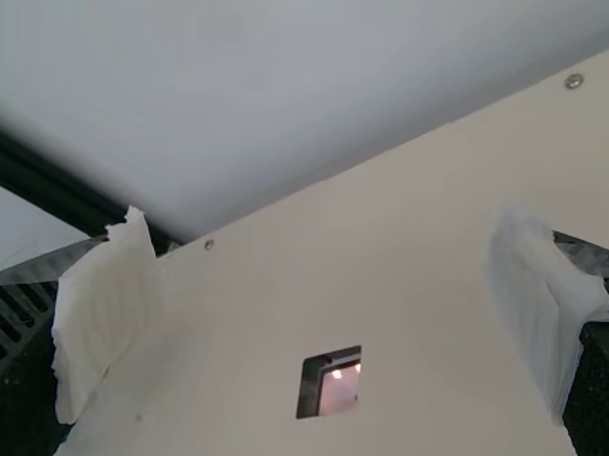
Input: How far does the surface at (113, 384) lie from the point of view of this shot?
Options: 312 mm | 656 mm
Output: 656 mm
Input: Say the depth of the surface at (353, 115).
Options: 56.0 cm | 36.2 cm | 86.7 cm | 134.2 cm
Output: 56.0 cm
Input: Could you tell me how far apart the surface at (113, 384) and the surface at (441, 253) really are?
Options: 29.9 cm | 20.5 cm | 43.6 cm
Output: 43.6 cm
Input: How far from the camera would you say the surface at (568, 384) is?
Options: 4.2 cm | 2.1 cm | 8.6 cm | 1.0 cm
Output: 8.6 cm
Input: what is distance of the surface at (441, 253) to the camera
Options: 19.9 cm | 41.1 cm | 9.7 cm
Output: 41.1 cm
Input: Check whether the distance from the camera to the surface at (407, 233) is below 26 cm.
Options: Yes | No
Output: No
